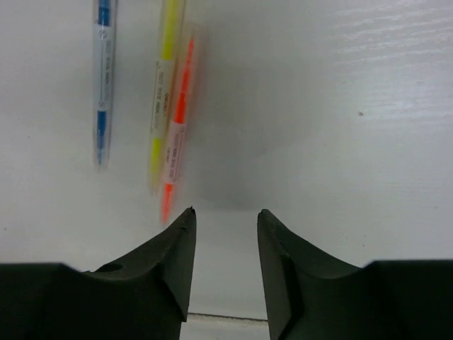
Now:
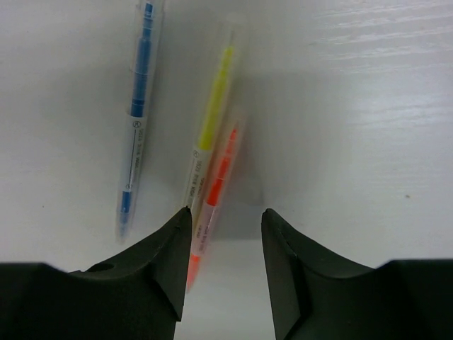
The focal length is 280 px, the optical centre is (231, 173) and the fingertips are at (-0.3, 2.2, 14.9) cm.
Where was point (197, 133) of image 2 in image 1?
[157, 43]
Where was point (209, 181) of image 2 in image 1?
[174, 96]
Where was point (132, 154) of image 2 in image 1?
[101, 69]
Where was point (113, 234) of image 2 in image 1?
[91, 161]
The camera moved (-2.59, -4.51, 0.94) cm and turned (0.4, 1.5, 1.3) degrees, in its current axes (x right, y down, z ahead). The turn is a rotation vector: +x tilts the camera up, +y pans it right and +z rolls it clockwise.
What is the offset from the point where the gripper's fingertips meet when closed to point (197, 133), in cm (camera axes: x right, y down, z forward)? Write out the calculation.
Match in image 1: (157, 43)
Lens distortion: small
With the camera's turn undone = (157, 43) rotated by (-0.4, -1.5, -1.3) degrees = (146, 46)
Disparity in y = 46 - 133 = -87 px
Pixels from centre = 46 - 173 = -127 px
Depth = (focal length * move down - pixels from centre * move ahead) / disparity = (280 * (-4.51) - (-127) * 0.94) / (-87) = (-1262.8 - (-119.38)) / (-87) = -1143.42 / (-87) = 13.1 cm
Right of the camera = (x - centre x) * depth / focal length = (197 - 231) * 13.1 / 280 = -1.6 cm
Down from the camera = (y - centre y) * depth / focal length = (133 - 173) * 13.1 / 280 = -1.9 cm
From the fingertips = (right, down, depth) - fingertips = (-1.6, -1.9, 13.1) - (-0.3, 2.2, 14.9) = (-1.3, -4.1, -1.8) cm
Between the fingers? no
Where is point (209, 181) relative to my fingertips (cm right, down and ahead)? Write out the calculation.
Match in image 1: (174, 96)
Lens distortion: small
With the camera's turn undone = (174, 96) rotated by (-0.4, -1.5, -1.3) degrees = (165, 99)
Disparity in y = 99 - 181 = -82 px
Pixels from centre = 99 - 173 = -74 px
Depth = (focal length * move down - pixels from centre * move ahead) / disparity = (280 * (-4.51) - (-74) * 0.94) / (-82) = (-1262.8 - (-69.56)) / (-82) = -1193.24 / (-82) = 14.6 cm
Right of the camera = (x - centre x) * depth / focal length = (209 - 231) * 14.6 / 280 = -1.1 cm
Down from the camera = (y - centre y) * depth / focal length = (181 - 173) * 14.6 / 280 = 0.4 cm
From the fingertips = (right, down, depth) - fingertips = (-1.1, 0.4, 14.6) - (-0.3, 2.2, 14.9) = (-0.8, -1.8, -0.3) cm
Between the fingers? maybe
